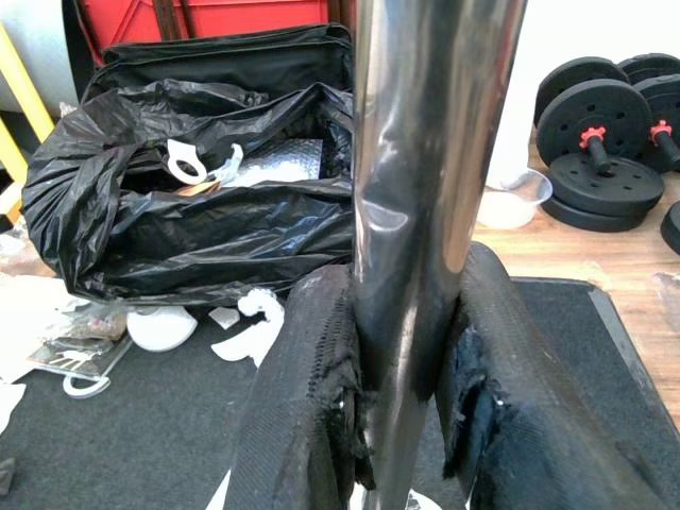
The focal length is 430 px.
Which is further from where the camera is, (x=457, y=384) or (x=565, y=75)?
(x=565, y=75)

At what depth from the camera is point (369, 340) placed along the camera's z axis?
0.236ft

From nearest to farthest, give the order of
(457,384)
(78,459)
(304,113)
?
1. (457,384)
2. (78,459)
3. (304,113)

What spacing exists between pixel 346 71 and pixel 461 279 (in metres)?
0.772

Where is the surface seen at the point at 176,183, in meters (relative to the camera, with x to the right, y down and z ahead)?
(-0.267, -0.108, 0.704)

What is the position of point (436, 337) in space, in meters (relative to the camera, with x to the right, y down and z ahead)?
(0.016, 0.014, 0.071)

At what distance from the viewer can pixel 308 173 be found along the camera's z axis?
2.322ft

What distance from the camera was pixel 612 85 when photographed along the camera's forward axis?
0.812 m

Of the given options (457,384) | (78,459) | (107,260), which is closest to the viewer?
(457,384)

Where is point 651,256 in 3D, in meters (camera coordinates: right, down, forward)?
(0.526, 0.012, 0.728)

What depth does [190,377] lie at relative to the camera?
56.1 cm

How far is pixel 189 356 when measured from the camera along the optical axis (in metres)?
0.588

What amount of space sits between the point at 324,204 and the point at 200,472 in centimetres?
33.9

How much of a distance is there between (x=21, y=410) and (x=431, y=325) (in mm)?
648

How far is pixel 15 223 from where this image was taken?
33.24 inches

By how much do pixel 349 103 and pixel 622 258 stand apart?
52.4 cm

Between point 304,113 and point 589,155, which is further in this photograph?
point 589,155

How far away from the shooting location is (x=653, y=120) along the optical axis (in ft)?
2.789

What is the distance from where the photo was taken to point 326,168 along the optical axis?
0.717 meters

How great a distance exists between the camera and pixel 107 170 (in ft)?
1.857

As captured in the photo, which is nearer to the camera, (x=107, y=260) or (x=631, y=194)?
(x=107, y=260)

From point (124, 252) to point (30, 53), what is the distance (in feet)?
1.936

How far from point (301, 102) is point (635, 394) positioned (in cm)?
60.5
